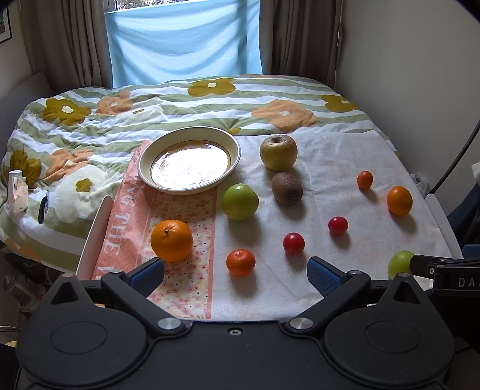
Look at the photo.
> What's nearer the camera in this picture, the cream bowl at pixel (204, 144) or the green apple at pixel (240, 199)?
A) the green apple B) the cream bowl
A
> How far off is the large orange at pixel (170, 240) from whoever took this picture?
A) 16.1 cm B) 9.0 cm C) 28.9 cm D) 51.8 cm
C
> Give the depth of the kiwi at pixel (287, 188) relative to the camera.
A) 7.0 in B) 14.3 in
B
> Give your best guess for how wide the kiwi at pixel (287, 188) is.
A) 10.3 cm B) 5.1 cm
B
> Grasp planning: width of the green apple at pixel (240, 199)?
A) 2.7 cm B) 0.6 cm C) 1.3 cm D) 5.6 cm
D
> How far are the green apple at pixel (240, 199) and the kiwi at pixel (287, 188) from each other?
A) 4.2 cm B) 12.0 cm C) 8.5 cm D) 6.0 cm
C
